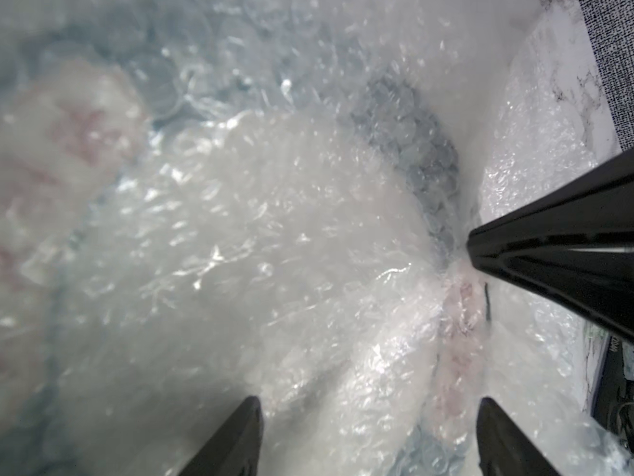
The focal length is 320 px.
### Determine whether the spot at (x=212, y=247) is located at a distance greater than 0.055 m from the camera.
yep

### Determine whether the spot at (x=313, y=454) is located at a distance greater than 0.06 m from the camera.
yep

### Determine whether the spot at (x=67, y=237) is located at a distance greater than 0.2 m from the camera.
nope

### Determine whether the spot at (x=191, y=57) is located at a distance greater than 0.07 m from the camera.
yep

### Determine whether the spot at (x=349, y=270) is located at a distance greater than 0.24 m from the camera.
nope

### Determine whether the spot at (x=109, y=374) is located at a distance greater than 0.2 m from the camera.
nope

